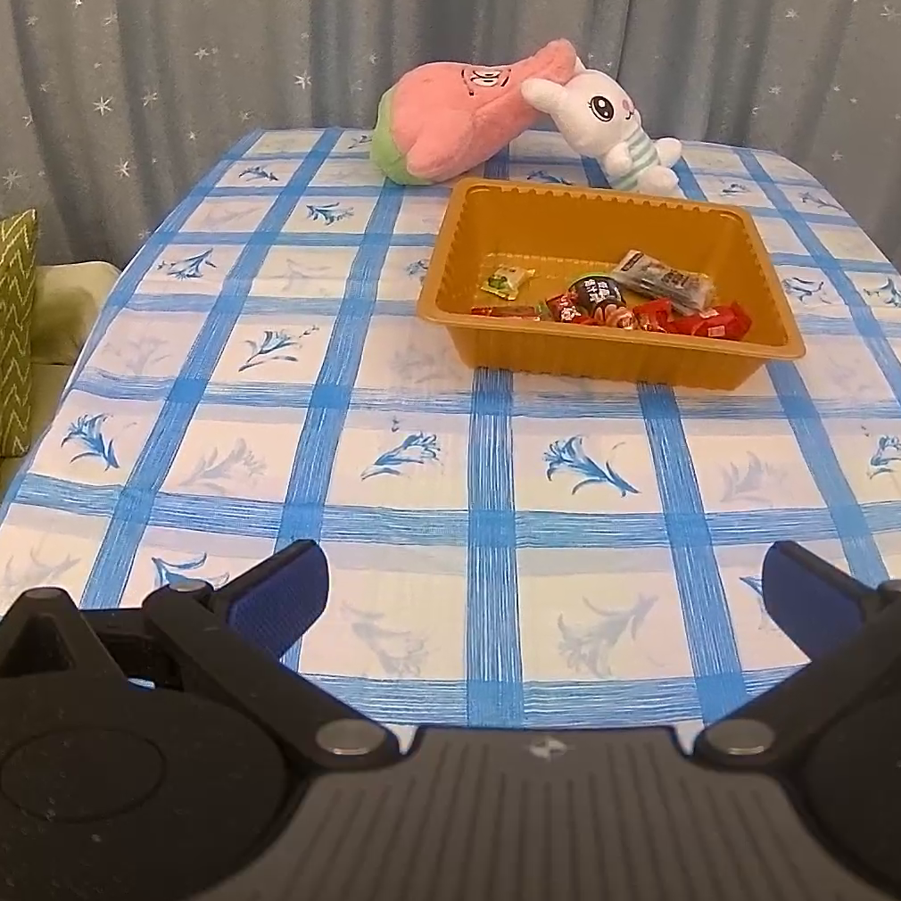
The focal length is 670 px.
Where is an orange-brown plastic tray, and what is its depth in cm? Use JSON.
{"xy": [566, 232], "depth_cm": 59.3}
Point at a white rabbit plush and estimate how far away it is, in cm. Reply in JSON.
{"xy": [591, 111], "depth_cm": 63.7}
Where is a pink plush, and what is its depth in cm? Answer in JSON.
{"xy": [447, 115], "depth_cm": 63.9}
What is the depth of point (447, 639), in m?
0.328
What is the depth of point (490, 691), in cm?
30.8
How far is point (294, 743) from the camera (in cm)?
5.7
